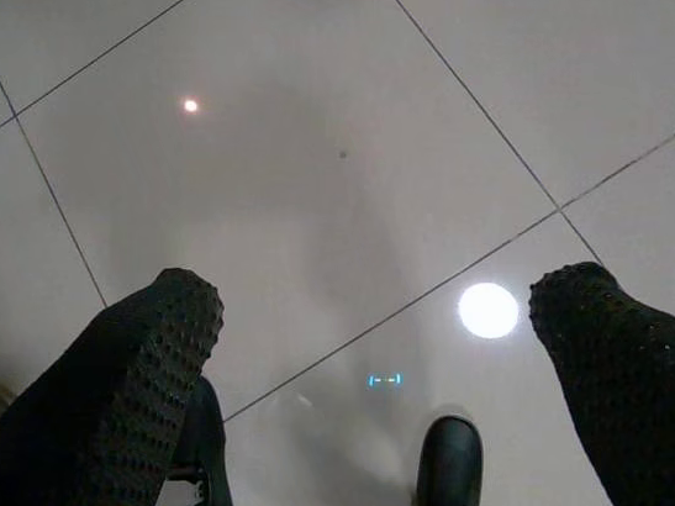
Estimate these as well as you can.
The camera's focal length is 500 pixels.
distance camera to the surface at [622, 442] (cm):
7
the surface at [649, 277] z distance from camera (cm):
56
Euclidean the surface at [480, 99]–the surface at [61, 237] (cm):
60
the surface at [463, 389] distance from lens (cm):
59
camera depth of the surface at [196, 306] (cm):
9
